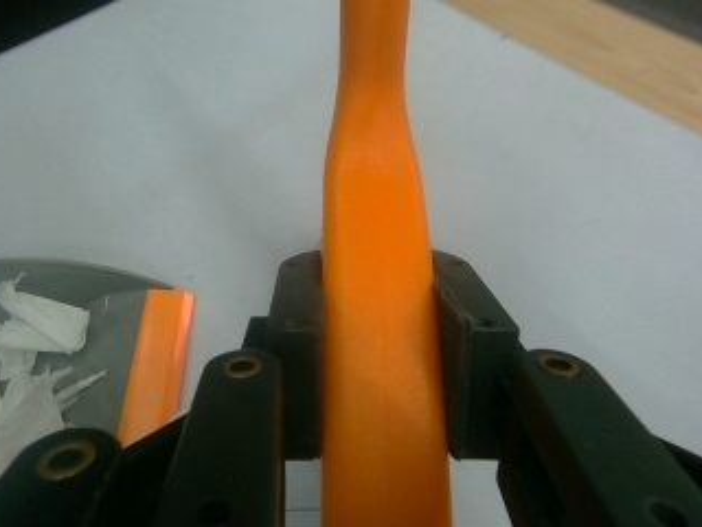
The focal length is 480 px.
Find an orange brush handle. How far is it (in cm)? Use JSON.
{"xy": [385, 464], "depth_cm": 7.7}
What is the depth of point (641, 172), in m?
0.208
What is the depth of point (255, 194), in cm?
21.0
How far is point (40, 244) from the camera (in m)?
0.202
